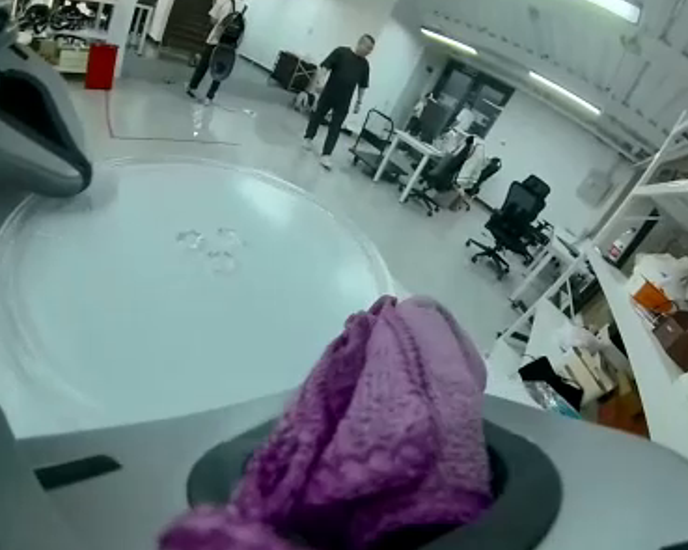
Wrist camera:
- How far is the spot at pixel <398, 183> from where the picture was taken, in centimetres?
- 403.5 centimetres or so.
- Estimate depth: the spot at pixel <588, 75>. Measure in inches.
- Approximately 96.0 inches.
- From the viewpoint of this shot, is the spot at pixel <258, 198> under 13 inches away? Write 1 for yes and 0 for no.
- 1
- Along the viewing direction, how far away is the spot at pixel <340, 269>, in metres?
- Approximately 0.207 metres.
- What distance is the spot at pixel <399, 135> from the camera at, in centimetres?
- Estimated at 312.2 centimetres.
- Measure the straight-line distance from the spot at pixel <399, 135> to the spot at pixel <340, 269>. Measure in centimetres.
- It's about 344.4 centimetres.
